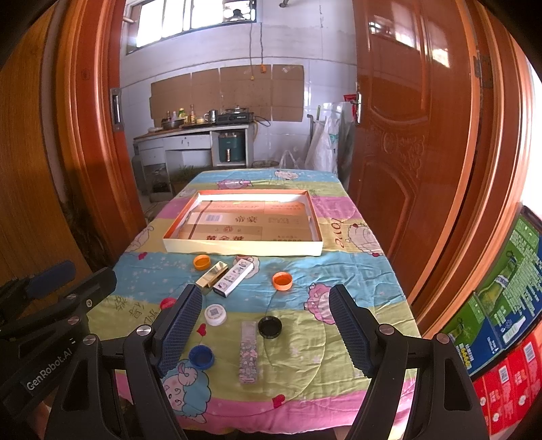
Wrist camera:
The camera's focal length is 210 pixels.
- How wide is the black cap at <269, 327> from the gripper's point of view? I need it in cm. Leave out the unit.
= 3.0
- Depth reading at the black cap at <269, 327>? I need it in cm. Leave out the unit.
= 24.4
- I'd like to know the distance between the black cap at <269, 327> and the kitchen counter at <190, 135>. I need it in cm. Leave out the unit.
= 186.8
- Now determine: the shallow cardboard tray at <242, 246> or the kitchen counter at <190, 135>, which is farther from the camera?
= kitchen counter
